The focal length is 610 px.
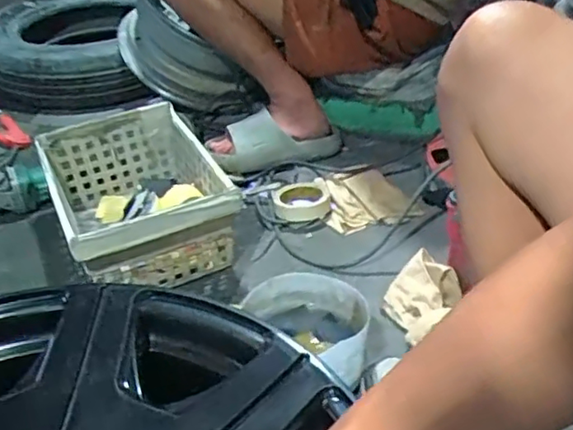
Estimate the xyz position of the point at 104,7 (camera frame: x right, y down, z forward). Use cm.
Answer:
(-50.9, -58.1, 169.9)

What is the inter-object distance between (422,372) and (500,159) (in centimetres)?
25.1

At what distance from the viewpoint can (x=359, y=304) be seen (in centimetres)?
74.9

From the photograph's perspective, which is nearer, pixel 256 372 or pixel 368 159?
pixel 256 372

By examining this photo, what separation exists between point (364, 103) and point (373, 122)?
0.044 meters

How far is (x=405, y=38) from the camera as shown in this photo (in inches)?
43.09

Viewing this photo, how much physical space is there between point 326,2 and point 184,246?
1.789ft

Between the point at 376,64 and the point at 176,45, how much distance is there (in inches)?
16.41

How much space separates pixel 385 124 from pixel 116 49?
0.591m

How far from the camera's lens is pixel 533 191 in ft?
1.593

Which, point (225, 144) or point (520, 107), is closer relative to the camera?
point (520, 107)

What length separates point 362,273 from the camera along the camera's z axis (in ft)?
3.097

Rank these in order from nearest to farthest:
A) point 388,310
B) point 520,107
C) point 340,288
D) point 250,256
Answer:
point 520,107
point 340,288
point 388,310
point 250,256

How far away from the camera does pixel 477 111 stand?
1.571 ft

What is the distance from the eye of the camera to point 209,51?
4.093ft

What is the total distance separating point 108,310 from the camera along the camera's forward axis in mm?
529

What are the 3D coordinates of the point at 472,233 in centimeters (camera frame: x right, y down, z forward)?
(15.8, 1.6, 51.7)

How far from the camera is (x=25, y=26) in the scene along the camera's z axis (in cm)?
167.3

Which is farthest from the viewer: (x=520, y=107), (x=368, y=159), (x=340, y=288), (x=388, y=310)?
(x=368, y=159)

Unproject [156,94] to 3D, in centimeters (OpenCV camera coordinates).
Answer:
(-29.5, -27.3, 137.8)

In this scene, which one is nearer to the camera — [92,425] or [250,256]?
[92,425]

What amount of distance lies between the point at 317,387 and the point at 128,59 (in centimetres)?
102.9

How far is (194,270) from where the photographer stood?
3.018 feet
